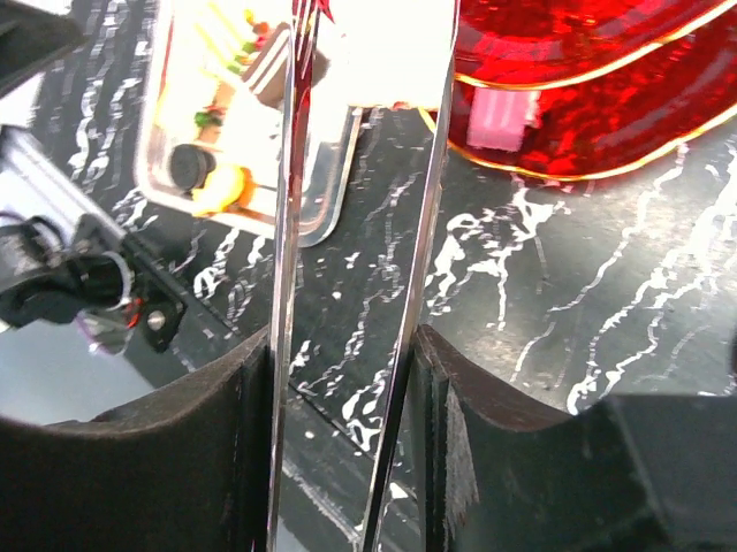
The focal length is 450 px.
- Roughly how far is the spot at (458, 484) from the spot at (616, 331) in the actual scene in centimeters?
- 27.0 cm
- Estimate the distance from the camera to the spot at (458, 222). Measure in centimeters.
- 34.5 cm
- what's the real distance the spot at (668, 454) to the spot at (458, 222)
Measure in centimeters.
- 32.1 cm
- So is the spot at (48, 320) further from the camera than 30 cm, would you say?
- Yes
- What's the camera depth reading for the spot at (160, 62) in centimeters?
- 47.0 cm
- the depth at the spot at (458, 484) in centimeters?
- 7.7 cm
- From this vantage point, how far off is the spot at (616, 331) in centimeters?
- 30.2 cm
